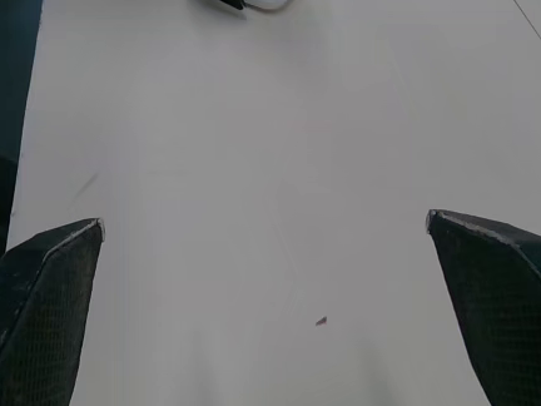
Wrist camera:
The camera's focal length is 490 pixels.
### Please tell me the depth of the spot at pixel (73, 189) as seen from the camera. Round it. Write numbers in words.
eleven inches

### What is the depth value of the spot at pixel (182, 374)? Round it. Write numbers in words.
nine inches

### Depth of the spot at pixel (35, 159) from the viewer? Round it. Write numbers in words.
eleven inches

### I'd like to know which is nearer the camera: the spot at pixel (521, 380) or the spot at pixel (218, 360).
the spot at pixel (521, 380)

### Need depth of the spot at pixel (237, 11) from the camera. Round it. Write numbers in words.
fourteen inches

